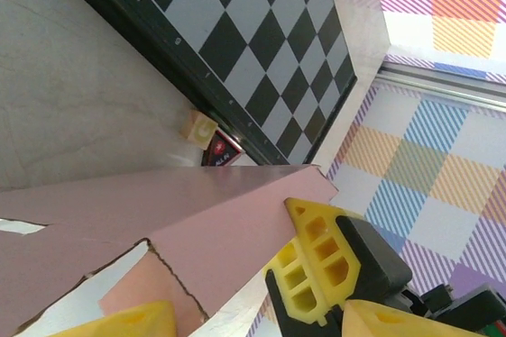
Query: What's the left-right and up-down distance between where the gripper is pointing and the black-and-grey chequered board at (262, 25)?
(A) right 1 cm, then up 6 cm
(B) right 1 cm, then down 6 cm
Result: (A)
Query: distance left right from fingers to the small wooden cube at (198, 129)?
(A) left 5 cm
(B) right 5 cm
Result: (A)
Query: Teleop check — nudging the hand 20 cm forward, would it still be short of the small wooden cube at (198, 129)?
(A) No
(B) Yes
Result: (B)
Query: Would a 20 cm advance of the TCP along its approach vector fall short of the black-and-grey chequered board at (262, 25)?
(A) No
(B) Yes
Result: (B)
